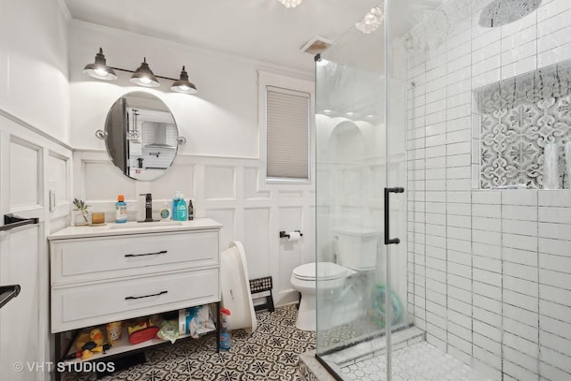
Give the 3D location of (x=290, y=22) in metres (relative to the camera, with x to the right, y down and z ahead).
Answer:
(0.04, -1.26, 1.92)

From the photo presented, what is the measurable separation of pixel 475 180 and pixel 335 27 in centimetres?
151

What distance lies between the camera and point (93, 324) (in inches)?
57.6

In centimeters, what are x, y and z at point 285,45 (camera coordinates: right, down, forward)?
(-1, -126, 221)

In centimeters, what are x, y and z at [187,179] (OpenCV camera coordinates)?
(-85, -10, 221)

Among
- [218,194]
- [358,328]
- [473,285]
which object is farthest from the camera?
[218,194]

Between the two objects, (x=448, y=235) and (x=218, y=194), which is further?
(x=218, y=194)

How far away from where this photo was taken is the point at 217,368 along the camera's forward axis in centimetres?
166

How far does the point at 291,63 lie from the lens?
2.52 meters

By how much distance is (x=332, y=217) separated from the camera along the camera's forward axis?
171 cm

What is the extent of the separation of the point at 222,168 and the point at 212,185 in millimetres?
189

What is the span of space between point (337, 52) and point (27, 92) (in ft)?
5.40

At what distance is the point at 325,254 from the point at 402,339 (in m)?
0.64

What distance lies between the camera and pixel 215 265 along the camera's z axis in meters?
1.80

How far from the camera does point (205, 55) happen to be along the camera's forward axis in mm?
2256

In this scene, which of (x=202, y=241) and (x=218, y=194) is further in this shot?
(x=218, y=194)

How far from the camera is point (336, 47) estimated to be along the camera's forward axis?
1.63 metres

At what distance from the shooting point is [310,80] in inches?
108

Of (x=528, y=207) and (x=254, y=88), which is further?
(x=254, y=88)

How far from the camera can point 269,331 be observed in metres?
2.08

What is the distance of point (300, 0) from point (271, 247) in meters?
1.98

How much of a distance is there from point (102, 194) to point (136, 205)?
0.80 ft

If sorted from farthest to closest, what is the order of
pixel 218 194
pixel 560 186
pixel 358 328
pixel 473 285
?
pixel 218 194 > pixel 358 328 > pixel 473 285 > pixel 560 186
